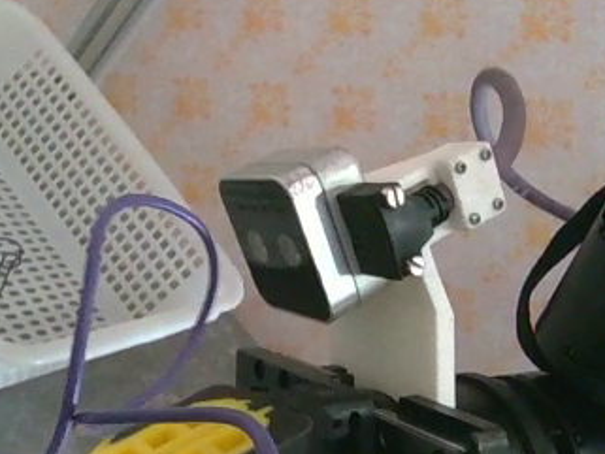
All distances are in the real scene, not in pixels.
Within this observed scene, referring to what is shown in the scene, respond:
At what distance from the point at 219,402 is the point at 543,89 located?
21.84 inches

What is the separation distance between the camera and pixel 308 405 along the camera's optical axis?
0.185 metres

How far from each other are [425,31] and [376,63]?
0.182 feet

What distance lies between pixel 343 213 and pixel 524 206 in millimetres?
538

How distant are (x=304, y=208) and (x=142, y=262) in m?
0.454

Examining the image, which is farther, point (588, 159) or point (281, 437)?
point (588, 159)

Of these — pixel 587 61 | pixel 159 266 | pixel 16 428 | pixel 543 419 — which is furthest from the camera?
pixel 587 61

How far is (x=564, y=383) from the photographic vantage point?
0.735ft

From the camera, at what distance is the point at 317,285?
0.628 feet

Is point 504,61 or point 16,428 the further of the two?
point 504,61

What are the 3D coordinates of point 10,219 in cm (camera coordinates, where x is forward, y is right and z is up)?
(61.6, -24.0, 0.6)

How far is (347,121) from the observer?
755 mm

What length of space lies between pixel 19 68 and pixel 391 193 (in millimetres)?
571

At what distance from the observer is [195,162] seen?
83.4 cm

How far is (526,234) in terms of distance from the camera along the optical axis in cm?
69.1

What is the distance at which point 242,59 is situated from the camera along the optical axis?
0.796 meters

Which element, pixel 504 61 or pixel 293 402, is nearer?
pixel 293 402

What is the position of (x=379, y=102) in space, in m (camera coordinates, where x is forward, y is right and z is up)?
(0.740, 0.076, 0.121)

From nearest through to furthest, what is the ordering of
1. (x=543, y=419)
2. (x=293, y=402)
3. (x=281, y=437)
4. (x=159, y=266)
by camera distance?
1. (x=281, y=437)
2. (x=293, y=402)
3. (x=543, y=419)
4. (x=159, y=266)

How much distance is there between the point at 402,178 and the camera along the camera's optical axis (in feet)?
0.628

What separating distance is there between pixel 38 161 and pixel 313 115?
273 millimetres

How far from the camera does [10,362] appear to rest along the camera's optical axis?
0.379m

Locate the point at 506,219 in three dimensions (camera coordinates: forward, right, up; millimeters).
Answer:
(698, 192, 7)
